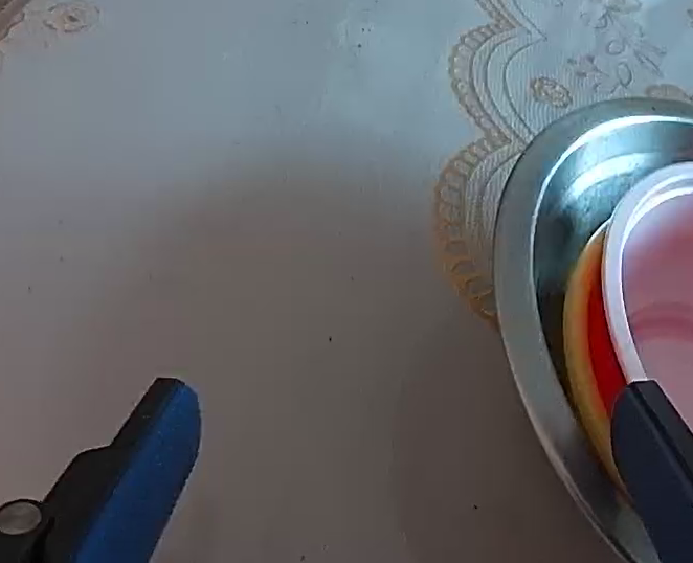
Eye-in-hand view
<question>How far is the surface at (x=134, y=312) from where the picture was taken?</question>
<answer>7.0 inches</answer>
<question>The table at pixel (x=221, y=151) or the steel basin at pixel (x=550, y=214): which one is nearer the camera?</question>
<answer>The steel basin</answer>
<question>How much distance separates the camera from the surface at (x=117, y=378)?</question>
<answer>6.5 inches</answer>
